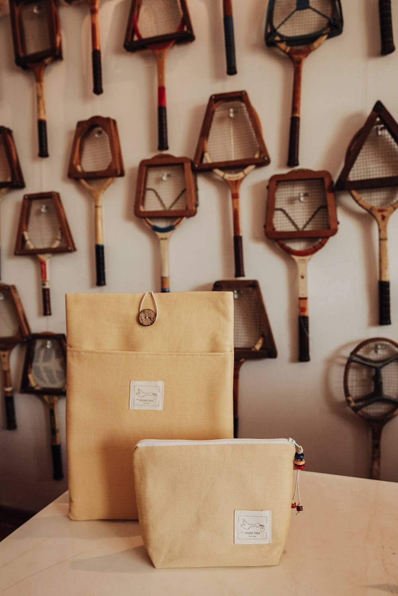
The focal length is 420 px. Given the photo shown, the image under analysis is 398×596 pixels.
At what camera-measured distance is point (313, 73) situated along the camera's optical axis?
1639 mm

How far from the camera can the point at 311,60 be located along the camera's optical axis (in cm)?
164

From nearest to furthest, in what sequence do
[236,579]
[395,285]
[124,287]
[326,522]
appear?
[236,579]
[326,522]
[395,285]
[124,287]

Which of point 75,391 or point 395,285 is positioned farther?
point 395,285

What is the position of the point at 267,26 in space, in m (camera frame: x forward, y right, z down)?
(1.62, 0.27, -1.06)

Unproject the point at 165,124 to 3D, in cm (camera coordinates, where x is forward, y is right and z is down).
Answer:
(179, -14, -75)

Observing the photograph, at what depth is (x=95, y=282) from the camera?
198cm

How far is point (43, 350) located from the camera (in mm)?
2066

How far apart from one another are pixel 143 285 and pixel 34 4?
146 cm

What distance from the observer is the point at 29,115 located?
2070 mm

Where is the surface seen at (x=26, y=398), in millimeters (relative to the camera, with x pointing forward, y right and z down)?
(2146, -886, 517)

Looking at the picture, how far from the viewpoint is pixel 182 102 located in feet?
5.94

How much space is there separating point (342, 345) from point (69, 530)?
117 centimetres

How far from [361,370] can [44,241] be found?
155cm

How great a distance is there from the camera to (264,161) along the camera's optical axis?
5.41 ft

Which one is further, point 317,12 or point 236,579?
point 317,12

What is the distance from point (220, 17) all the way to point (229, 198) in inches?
29.5

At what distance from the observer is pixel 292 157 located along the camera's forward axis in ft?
5.35

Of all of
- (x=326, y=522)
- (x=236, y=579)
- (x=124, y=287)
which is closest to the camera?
(x=236, y=579)

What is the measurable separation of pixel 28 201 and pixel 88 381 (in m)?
1.37

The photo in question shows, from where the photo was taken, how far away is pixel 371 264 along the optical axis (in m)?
1.60

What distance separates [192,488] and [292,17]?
1.71 meters
